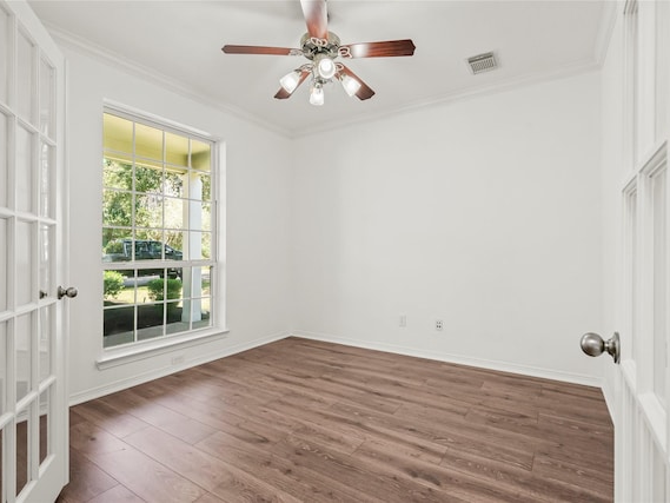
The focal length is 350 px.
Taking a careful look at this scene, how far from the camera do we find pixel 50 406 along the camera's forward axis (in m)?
1.60

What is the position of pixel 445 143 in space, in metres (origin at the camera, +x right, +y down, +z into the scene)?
(1.14, -1.12, 3.57)

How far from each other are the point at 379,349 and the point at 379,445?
6.44ft

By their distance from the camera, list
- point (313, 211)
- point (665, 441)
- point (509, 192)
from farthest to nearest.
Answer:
1. point (313, 211)
2. point (509, 192)
3. point (665, 441)

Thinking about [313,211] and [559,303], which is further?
[313,211]

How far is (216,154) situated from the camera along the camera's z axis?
385cm

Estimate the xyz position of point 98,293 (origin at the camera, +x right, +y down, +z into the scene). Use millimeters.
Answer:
(-1880, 337, 2821)

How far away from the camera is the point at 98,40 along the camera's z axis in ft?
8.79

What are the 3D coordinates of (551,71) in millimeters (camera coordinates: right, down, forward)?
(1878, -1559, 2977)

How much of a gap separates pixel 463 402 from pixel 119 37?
12.3ft

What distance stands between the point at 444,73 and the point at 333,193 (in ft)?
5.98

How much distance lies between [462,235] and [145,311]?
10.3 feet

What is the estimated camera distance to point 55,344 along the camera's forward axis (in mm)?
1651

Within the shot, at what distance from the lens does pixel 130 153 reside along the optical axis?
316cm

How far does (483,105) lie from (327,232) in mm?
2196

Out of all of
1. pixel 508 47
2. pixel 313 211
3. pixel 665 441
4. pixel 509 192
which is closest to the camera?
pixel 665 441

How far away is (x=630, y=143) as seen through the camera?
2.62ft

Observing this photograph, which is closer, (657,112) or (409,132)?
(657,112)

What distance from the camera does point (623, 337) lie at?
84 cm

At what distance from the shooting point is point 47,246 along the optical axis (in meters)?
1.62

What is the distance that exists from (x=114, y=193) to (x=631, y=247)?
348 cm

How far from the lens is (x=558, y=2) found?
222 cm

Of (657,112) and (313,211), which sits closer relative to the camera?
(657,112)
